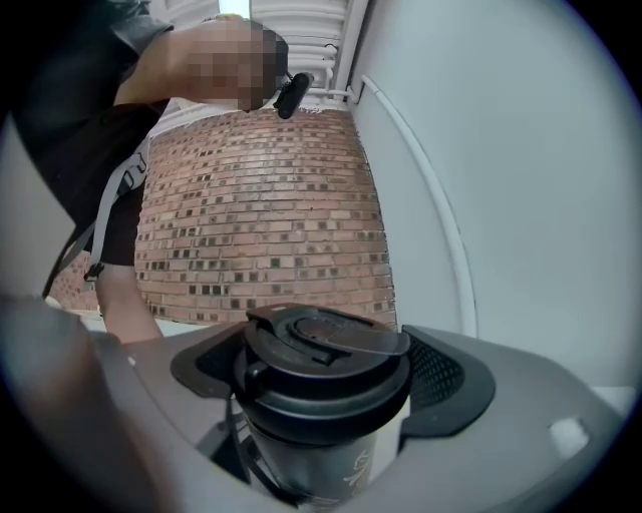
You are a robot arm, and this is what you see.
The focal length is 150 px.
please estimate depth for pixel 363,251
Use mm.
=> 733 millimetres
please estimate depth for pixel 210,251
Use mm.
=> 639 millimetres
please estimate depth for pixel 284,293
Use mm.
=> 642 millimetres
